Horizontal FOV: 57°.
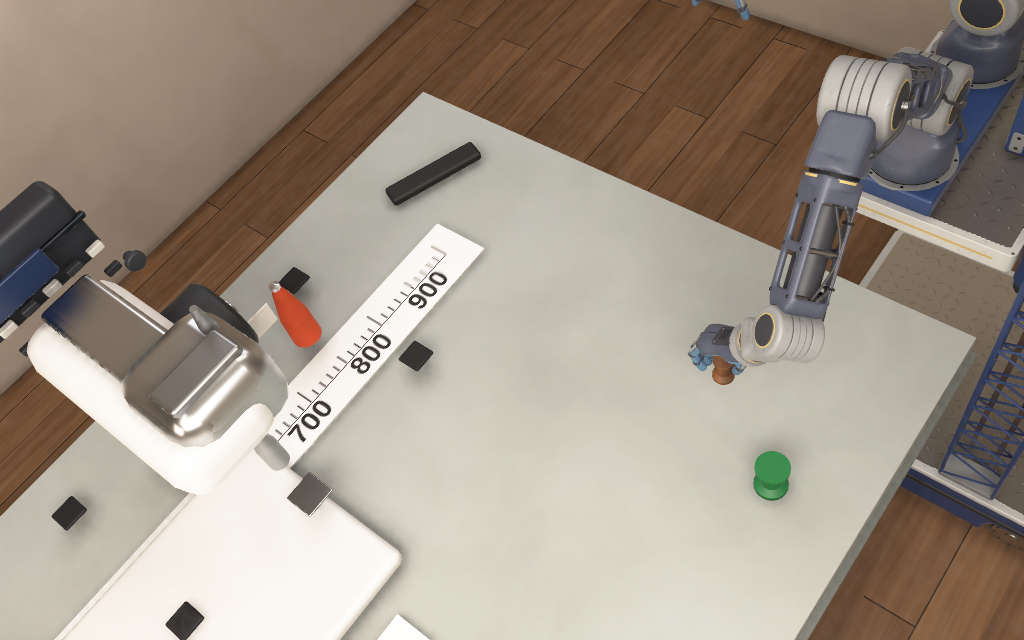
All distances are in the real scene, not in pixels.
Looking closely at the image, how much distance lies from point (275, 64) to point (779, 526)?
239.6 centimetres

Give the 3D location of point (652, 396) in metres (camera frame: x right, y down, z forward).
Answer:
(0.249, 0.136, 1.691)

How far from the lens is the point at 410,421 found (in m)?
1.753

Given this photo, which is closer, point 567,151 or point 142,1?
point 142,1

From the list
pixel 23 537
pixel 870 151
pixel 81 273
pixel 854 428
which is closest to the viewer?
pixel 870 151

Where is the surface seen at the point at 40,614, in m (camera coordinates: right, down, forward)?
(-0.830, 0.518, 1.677)

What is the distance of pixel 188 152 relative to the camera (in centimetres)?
308.2

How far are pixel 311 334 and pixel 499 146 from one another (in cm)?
60.6

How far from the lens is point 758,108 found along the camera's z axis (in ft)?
9.850

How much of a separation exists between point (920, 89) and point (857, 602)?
1.278m

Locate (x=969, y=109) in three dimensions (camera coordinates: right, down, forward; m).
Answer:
(0.808, -0.372, 1.683)

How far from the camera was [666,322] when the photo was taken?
176.9 cm

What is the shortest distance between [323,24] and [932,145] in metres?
2.317

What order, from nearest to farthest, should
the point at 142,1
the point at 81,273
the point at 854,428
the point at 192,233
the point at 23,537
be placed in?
the point at 854,428 → the point at 23,537 → the point at 142,1 → the point at 81,273 → the point at 192,233

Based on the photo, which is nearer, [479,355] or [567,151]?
[479,355]

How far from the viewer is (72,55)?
8.611 feet

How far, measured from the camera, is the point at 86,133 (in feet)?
9.067

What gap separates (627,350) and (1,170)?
1.883 m

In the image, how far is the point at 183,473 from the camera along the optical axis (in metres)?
1.287

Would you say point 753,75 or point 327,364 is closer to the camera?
point 327,364

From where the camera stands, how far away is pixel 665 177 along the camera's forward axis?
291.9 centimetres

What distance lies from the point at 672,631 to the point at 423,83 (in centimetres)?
236.2

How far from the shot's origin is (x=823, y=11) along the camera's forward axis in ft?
9.956
